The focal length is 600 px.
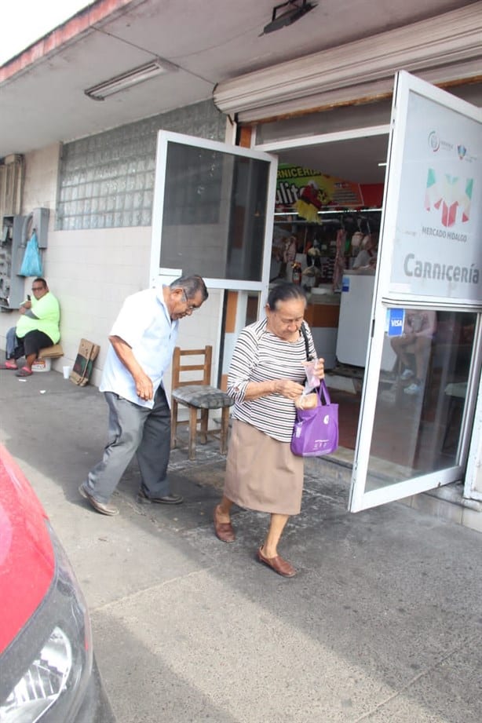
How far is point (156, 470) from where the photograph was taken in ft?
13.3

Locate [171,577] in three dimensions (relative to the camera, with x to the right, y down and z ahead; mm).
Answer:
(-364, 1131, 3127)

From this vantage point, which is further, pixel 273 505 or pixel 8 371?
pixel 8 371

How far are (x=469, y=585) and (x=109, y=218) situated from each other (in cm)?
602

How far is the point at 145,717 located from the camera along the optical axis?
7.10 feet

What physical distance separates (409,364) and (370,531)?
1.13 metres

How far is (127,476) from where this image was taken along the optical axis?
459 cm

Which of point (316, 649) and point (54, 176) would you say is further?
point (54, 176)

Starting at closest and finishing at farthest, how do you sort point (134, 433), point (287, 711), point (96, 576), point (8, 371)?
point (287, 711), point (96, 576), point (134, 433), point (8, 371)

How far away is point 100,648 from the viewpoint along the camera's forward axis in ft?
8.27

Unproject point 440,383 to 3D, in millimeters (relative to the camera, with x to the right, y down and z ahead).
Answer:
(1423, 157, 4250)

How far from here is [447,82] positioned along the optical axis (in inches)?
154

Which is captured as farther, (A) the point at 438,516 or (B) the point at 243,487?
(A) the point at 438,516

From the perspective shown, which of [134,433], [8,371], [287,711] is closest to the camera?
[287,711]

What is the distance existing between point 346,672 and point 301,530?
1.37 meters

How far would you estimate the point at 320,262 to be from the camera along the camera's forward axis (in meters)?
8.95

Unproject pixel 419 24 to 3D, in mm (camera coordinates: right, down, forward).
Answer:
(1148, -2165, 3836)

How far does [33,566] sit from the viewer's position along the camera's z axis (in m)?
1.41

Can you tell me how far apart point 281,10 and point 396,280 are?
2017 mm

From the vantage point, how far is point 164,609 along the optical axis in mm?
2838

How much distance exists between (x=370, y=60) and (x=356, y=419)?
11.1 ft

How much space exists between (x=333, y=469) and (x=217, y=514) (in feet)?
4.94

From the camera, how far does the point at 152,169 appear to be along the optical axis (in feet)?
22.2
